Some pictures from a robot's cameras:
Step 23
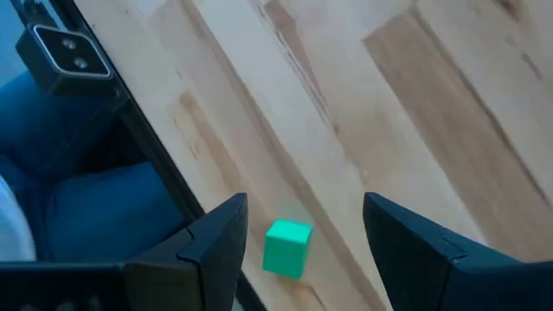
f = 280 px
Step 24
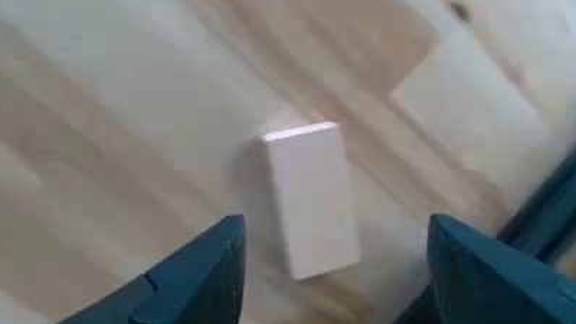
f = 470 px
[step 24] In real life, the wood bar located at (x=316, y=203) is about 6.2 cm long.
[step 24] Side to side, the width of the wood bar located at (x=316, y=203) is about 3.1 cm.
